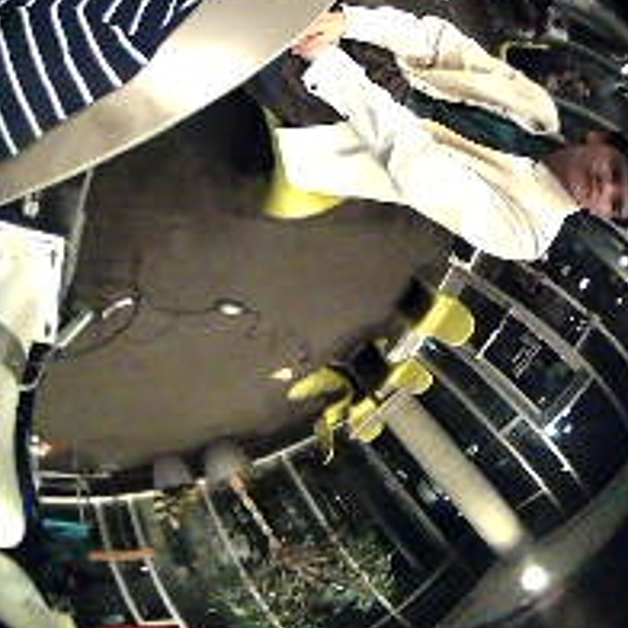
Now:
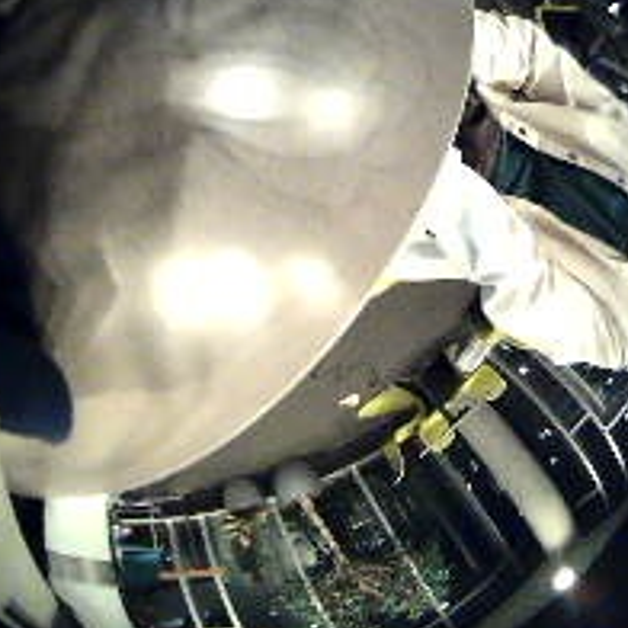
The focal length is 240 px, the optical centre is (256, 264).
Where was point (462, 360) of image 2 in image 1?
[392, 355]
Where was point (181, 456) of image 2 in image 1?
[189, 105]
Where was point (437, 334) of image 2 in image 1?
[366, 323]
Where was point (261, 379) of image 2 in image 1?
[247, 58]
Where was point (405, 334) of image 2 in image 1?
[336, 312]
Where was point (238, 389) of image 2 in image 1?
[237, 58]
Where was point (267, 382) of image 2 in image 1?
[249, 62]
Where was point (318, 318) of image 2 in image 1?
[272, 42]
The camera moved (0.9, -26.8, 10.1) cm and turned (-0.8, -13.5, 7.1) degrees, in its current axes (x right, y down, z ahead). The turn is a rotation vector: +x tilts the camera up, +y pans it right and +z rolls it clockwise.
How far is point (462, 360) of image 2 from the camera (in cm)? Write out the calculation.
Match in image 1: (392, 355)
Lens distortion: too large to triangulate
Depth ~ 228.6 cm
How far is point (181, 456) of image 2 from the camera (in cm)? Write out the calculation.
Match in image 1: (189, 105)
Lens distortion: too large to triangulate
Depth ~ 11.5 cm
